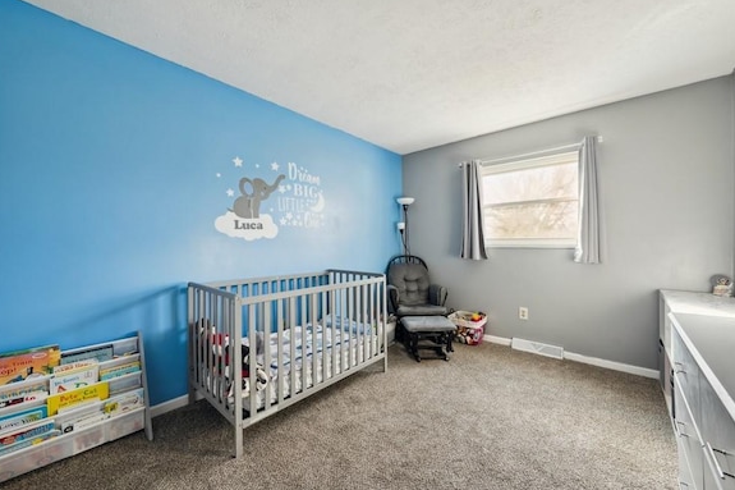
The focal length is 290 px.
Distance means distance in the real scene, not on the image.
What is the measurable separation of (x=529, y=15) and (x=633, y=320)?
2.55 metres

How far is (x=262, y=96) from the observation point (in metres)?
2.40

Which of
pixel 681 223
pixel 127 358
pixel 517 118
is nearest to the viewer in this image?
pixel 127 358

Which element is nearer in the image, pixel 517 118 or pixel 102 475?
pixel 102 475

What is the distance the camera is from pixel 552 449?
1638 millimetres

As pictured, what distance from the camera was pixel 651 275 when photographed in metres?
2.49

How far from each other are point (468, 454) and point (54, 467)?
2.10 meters

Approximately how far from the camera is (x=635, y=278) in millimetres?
2553

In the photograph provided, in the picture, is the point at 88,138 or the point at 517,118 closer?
the point at 88,138

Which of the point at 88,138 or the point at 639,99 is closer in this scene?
the point at 88,138

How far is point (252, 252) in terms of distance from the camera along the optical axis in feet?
7.79

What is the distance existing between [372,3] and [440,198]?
2507 millimetres

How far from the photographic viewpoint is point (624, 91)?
7.87ft

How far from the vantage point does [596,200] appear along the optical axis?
263 centimetres

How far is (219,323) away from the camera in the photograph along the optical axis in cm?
171

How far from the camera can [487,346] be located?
3.23 m

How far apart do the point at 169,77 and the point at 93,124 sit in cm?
58

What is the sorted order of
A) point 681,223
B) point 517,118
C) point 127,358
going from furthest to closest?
point 517,118 → point 681,223 → point 127,358

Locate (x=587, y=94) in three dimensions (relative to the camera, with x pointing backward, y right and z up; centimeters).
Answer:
(-243, 180, 124)

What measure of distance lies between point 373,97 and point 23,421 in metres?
2.91

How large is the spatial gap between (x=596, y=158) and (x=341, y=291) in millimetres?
2526

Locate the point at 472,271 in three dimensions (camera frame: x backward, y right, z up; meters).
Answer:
(-3.48, 1.23, -0.31)

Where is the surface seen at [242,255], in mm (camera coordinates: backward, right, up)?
(-2310, -1018, -81)
